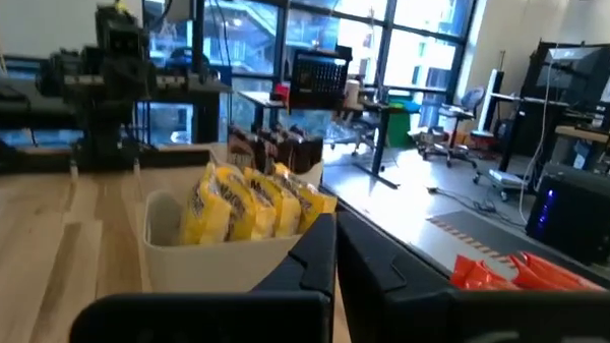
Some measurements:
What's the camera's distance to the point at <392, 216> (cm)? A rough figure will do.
262 cm

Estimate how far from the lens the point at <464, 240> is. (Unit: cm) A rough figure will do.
235 cm

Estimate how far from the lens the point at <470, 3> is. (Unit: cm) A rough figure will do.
473 cm

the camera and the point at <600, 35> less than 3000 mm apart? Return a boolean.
False

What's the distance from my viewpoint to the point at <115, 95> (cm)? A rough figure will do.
49 cm

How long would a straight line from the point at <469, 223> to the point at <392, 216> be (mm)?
627 mm

